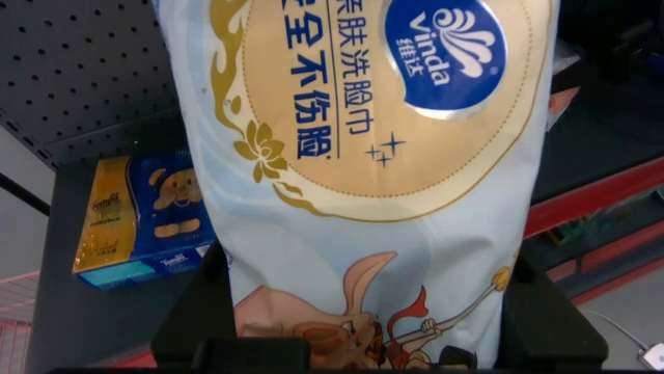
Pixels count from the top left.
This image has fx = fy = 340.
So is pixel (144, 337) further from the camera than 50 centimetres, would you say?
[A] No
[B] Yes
[A]
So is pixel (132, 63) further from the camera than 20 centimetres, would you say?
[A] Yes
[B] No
[A]
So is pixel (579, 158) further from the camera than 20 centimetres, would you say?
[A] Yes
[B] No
[A]
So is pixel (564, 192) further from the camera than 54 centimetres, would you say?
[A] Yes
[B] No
[B]
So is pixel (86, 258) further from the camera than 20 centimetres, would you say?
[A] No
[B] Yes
[B]
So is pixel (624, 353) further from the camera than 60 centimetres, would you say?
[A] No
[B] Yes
[B]
